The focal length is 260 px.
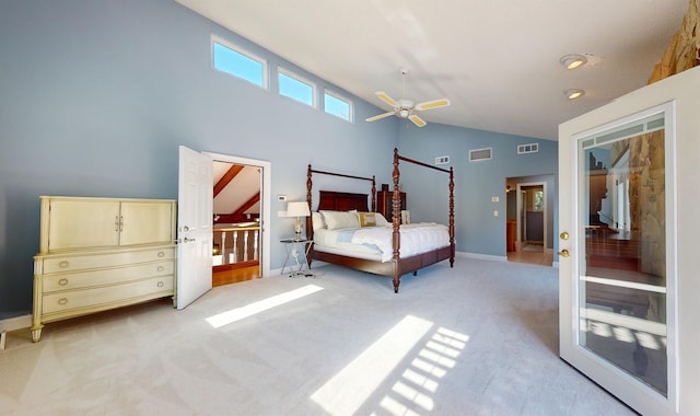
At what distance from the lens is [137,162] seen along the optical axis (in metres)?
3.33

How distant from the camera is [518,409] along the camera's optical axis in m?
1.56

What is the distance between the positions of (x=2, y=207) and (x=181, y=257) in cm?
160

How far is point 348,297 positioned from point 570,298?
245 centimetres

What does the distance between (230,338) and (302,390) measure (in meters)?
1.07

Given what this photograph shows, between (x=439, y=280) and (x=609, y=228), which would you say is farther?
(x=439, y=280)

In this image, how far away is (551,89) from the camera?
317 cm

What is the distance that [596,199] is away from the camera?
2.04 m

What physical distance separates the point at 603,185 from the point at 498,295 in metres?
2.22

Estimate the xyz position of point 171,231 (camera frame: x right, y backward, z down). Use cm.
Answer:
(-226, -329, 30)

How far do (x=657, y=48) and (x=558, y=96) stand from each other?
129cm

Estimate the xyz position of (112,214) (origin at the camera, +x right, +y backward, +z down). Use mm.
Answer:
(-2609, -2850, 66)

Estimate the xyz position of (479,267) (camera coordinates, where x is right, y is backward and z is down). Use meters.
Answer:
(2.74, -5.50, 1.26)

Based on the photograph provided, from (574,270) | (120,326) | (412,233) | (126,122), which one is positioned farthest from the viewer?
(412,233)

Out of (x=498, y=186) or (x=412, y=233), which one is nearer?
(x=412, y=233)

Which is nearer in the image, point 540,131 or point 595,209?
point 595,209

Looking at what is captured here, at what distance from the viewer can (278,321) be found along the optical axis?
9.30ft

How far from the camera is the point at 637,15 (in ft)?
5.87

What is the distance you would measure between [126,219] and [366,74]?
4.13m

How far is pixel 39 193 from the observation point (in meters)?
2.73

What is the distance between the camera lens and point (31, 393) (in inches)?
66.6

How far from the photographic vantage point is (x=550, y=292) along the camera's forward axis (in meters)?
3.82

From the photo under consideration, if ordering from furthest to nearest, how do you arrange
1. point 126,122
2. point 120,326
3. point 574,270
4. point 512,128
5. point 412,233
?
point 512,128
point 412,233
point 126,122
point 120,326
point 574,270
